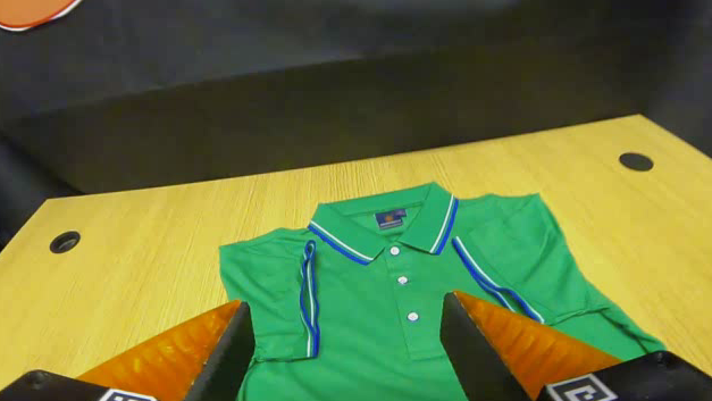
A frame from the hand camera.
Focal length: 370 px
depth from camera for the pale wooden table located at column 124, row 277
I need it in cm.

37.5

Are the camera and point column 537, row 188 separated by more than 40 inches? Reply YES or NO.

NO

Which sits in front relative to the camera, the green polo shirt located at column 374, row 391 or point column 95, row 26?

green polo shirt located at column 374, row 391

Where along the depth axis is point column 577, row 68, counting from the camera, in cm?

45.1

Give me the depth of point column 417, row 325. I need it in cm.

29.3

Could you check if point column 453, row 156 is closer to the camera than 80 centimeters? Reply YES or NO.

YES

